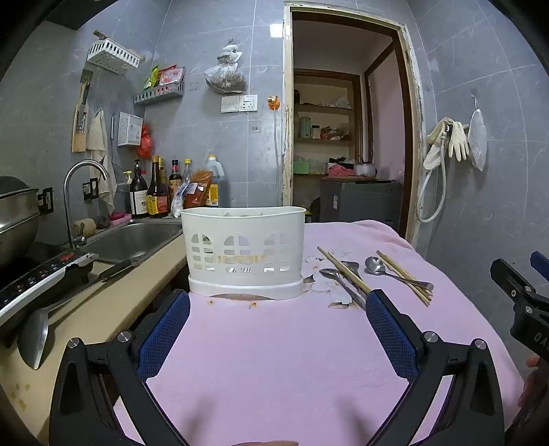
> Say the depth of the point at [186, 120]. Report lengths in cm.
86.7 cm
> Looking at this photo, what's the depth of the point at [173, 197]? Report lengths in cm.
89.3 cm
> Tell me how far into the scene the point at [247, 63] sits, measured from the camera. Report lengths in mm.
779 mm
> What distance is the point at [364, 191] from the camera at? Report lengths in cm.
129.3 cm
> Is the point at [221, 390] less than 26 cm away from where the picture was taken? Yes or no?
yes
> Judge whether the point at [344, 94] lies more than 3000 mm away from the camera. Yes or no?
no
